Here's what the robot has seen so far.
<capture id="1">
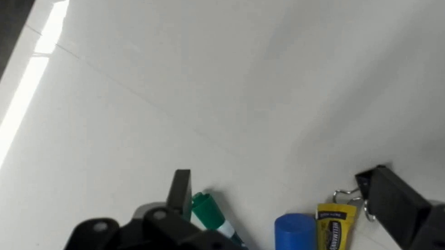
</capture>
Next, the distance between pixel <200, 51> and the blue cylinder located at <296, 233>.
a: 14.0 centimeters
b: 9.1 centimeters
a

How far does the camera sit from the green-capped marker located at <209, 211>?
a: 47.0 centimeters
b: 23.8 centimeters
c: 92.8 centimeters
b

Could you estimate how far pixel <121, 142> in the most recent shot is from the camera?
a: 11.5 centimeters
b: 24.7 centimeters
b

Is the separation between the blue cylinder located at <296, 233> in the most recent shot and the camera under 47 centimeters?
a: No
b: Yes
b

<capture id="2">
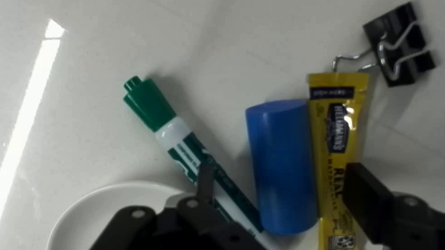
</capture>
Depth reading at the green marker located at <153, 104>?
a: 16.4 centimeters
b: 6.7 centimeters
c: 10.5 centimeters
a

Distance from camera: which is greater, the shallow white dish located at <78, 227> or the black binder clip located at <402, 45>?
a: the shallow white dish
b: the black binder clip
a

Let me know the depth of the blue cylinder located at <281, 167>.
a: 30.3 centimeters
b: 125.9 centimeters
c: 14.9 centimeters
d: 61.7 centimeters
c

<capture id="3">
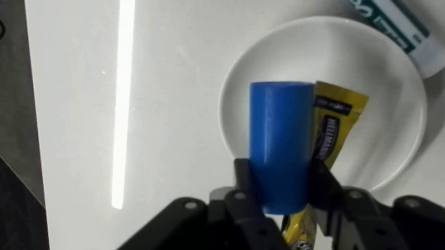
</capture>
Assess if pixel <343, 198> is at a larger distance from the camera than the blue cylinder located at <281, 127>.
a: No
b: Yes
a

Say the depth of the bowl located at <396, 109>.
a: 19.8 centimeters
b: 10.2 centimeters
a

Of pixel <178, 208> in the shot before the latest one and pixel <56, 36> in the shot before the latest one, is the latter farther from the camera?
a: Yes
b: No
a

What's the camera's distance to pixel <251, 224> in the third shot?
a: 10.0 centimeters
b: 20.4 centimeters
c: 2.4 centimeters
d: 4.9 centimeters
a

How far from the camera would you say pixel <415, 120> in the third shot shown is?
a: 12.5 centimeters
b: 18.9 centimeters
b

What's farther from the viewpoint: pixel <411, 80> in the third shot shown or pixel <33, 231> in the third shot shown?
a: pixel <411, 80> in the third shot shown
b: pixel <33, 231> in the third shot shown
b

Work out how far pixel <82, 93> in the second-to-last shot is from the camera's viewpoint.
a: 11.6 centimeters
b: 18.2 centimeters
b

